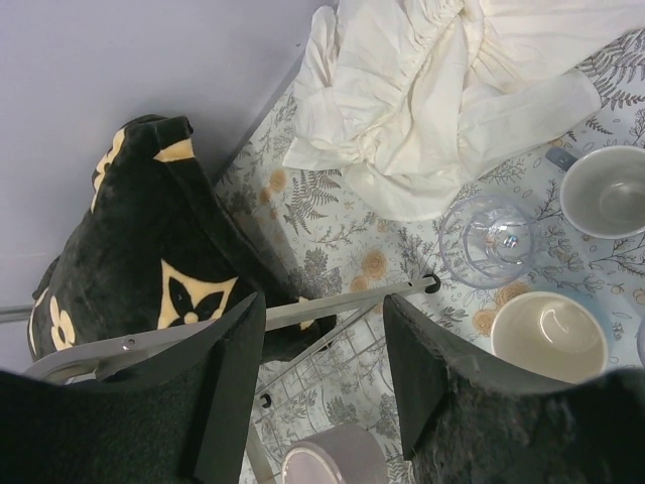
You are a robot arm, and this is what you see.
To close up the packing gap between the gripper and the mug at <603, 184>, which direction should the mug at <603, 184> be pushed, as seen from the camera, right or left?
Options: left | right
left
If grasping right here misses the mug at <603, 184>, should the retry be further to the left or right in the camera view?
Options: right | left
right
